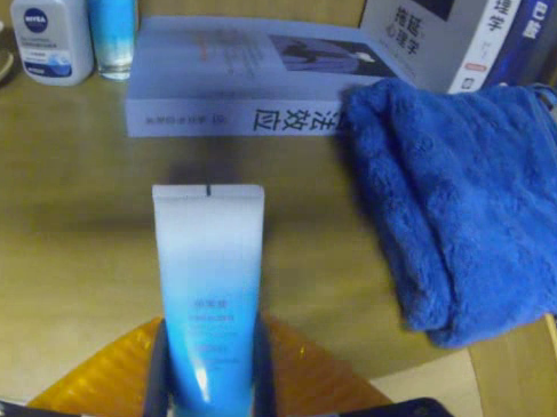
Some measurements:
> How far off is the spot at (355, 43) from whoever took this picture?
About 335 mm.
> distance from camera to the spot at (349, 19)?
About 362 mm.
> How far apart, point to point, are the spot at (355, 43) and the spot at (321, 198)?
About 210 mm.
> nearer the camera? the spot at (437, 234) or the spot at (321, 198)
The spot at (437, 234).
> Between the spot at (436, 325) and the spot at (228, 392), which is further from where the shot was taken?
The spot at (436, 325).
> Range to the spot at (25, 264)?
About 164 mm.
